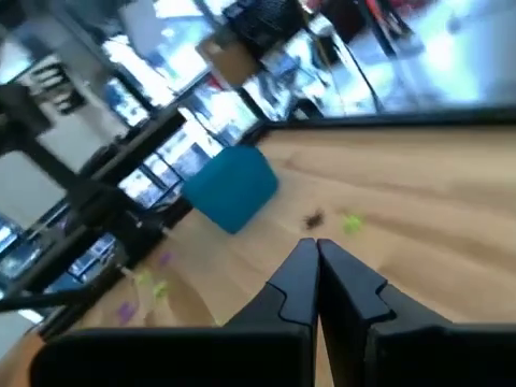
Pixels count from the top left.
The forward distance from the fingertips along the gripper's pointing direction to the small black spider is 28 centimetres.
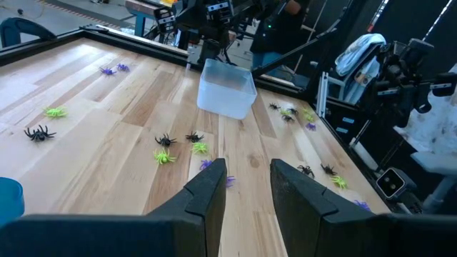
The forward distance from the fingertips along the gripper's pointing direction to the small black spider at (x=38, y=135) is 19 centimetres.
